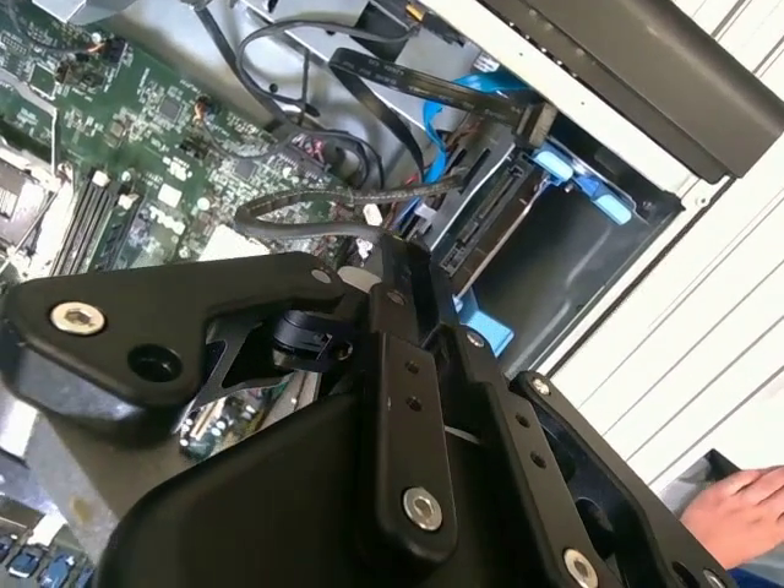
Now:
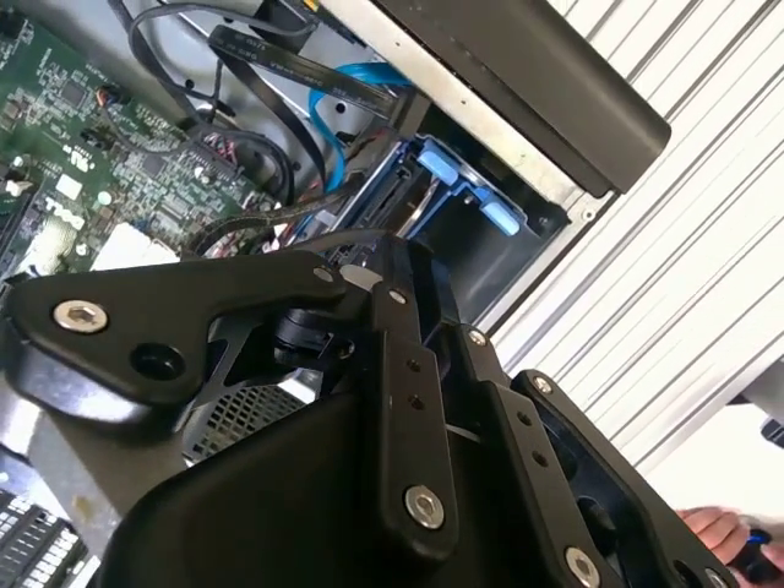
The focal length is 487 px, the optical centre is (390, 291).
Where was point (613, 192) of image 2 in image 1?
[728, 177]
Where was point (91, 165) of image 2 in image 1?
[188, 174]
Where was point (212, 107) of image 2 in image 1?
[301, 110]
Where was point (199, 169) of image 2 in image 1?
[287, 169]
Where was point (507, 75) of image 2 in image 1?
[627, 74]
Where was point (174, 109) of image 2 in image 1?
[261, 113]
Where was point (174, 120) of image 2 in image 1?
[261, 124]
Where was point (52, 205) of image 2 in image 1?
[155, 213]
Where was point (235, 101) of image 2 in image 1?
[318, 100]
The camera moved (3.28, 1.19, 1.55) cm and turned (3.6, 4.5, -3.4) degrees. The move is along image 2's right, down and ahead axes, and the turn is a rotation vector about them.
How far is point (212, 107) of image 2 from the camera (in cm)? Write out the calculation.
In image 1: (301, 110)
Lens distortion: small
With the camera's turn undone = (301, 110) rotated by (-3.6, -4.5, 3.4) degrees = (273, 135)
Shift in x = 273 − 212 = 61 px
Pixels from centre = 273 − 390 = -117 px
Depth = (focal length × move right − pixels from centre × move ahead) / shift = (487 × 3.28 − (-117) × 1.55) / 61 = (1597.36 − (-181.35)) / 61 = 1778.71 / 61 = 29.2 cm
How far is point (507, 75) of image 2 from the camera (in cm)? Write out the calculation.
In image 1: (627, 74)
Lens distortion: small
With the camera's turn undone = (627, 74) rotated by (-3.6, -4.5, 3.4) degrees = (587, 129)
Shift in x = 587 − 507 = 80 px
Pixels from centre = 587 − 390 = 197 px
Depth = (focal length × move right − pixels from centre × move ahead) / shift = (487 × 3.28 − 197 × 1.55) / 80 = (1597.36 − 305.35) / 80 = 1292.01 / 80 = 16.2 cm
